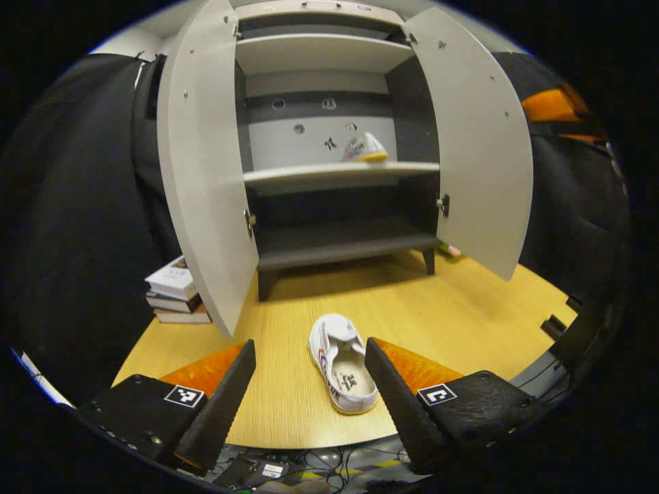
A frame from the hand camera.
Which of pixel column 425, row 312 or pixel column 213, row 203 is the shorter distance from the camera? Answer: Pixel column 213, row 203.
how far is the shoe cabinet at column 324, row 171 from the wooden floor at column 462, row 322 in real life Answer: 45.0 centimetres.
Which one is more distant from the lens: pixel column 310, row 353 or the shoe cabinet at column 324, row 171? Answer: The shoe cabinet at column 324, row 171.
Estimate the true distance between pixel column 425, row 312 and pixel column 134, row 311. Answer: 98.8 centimetres.
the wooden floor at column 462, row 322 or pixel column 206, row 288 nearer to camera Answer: Pixel column 206, row 288.
